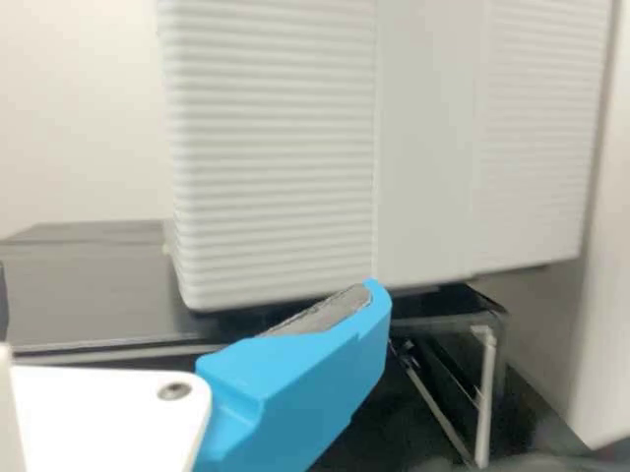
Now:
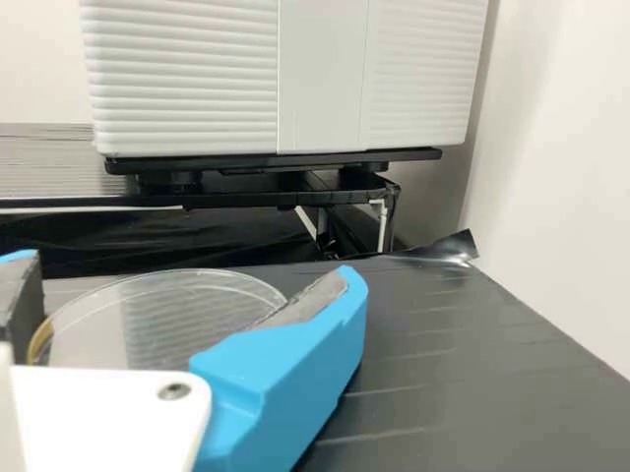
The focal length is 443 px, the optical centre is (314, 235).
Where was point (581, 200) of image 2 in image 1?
out of view
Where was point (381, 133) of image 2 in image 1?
[486, 255]
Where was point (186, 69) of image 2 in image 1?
[277, 213]
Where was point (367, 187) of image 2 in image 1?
[469, 310]
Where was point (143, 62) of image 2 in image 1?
[233, 211]
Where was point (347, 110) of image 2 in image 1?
[449, 236]
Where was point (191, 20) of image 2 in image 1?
[283, 163]
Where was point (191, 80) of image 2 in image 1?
[282, 223]
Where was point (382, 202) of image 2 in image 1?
[488, 329]
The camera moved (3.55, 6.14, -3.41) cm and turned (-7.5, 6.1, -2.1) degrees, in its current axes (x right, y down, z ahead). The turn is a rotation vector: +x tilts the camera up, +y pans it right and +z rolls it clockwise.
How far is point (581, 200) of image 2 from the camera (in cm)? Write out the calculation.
In image 1: out of view, so can't triangulate
Depth ~ 32.1 cm
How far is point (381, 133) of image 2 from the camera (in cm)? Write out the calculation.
In image 1: (486, 255)
Lens distortion: small
Without the rotation = (486, 255) rotated by (7.5, -6.1, 2.1) degrees = (434, 202)
Parallax in y = 202 - 133 = 69 px
Pixels from centre = 202 - 235 = -33 px
Depth = (focal length * move down - pixels from centre * move ahead) / parallax = (443 * 6.14 - (-33) * (-3.41)) / 69 = (2720.02 - 112.53) / 69 = 2607.49 / 69 = 37.8 cm
